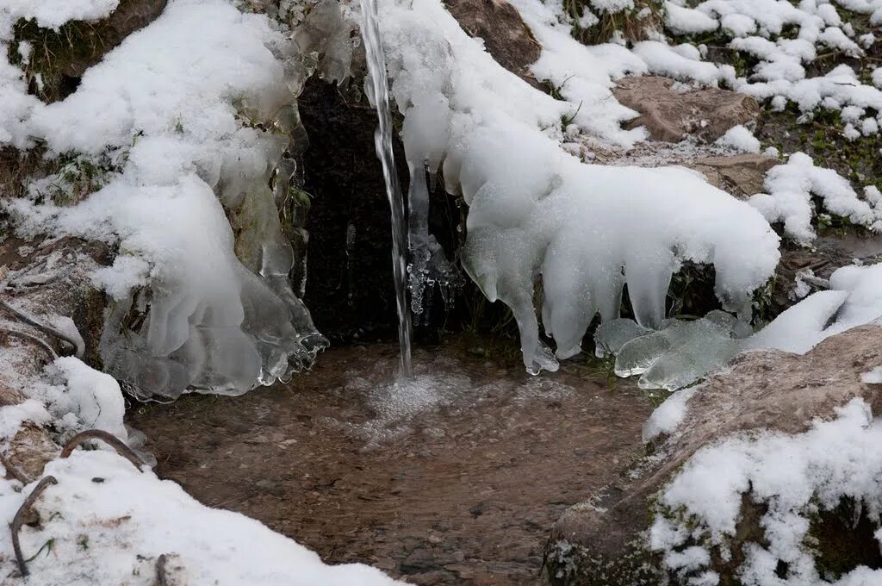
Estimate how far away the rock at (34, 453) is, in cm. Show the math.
Endpoints: (12, 465), (50, 432)
Physical span ≈ 10.8 cm
Span in the image = √((50 - 12)² + (465 - 432)²) = 50 px
Focal length ≈ 910 px
Depth = focal length · physical span / span in the image = 910 · 10.8 / 50 = 196.6 cm
